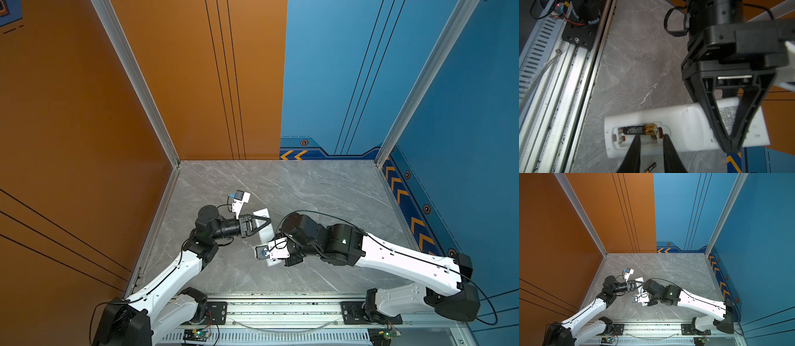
Q: lateral offset of the remote control at <683, 127> from the end effector's fingertips. No need to be exact.
Answer: right: 3 cm
The loose battery at <651, 167>: offset from the fingertips, in the hand frame? No need to be exact.
Answer: left: 0 cm, down: 29 cm, forward: 11 cm
Can you tell how far the remote control at <683, 127> is from the camera? No need to be exact.
Answer: 11 cm
